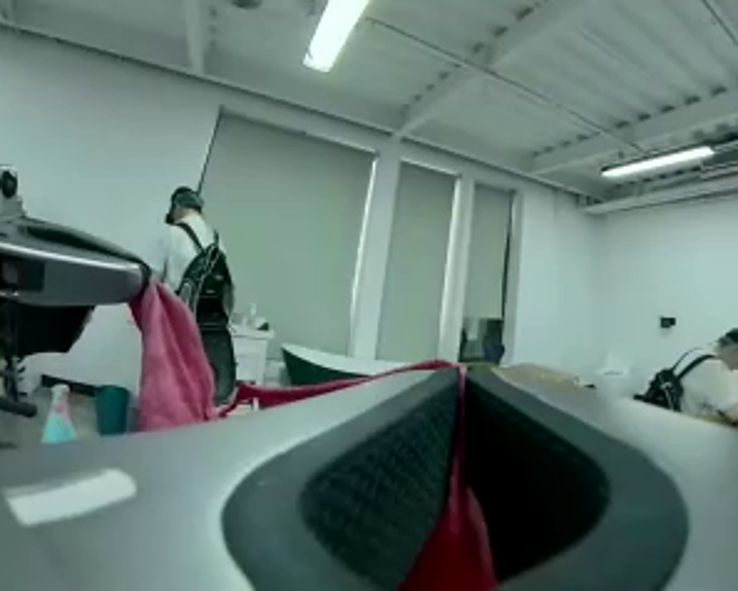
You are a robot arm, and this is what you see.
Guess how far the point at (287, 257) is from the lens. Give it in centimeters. 361.3 centimeters.
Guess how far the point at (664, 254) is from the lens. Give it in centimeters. 379.6 centimeters.
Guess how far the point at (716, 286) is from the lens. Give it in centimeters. 319.3 centimeters.
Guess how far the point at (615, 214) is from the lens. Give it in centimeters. 446.8 centimeters.
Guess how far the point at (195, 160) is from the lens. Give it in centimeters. 310.7 centimeters.
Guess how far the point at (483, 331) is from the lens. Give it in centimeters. 448.9 centimeters.
